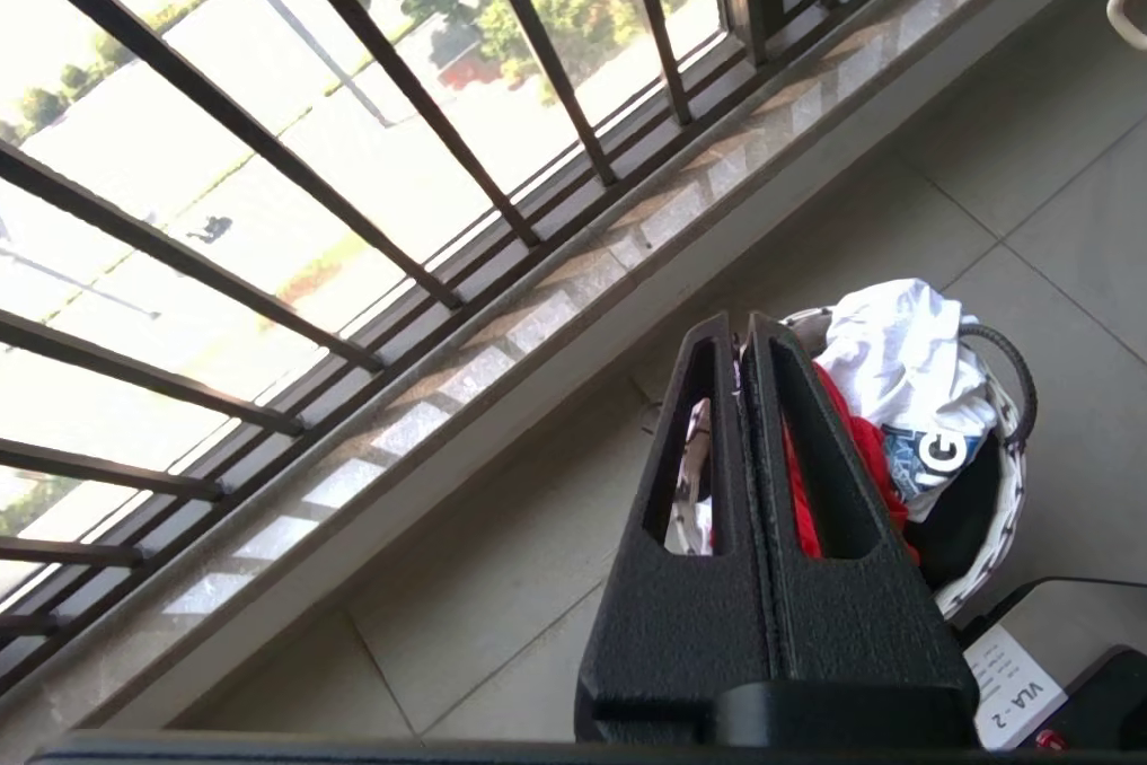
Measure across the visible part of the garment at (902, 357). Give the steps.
Actual span ~ 22.6 cm
Edges: (862, 290), (967, 464)
Span in the image = sqrt((967 - 862)**2 + (464 - 290)**2) = 203 px
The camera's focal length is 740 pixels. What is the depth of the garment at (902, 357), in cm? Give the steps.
Distance from the camera = focal length * actual span / span in the image = 740 * 22.6 / 203 = 82.4 cm
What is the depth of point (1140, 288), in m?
1.135
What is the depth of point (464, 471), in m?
1.186
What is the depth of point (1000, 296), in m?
1.181
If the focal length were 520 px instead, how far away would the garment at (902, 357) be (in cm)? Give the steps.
Distance from the camera = focal length * actual span / span in the image = 520 * 22.6 / 203 = 57.9 cm
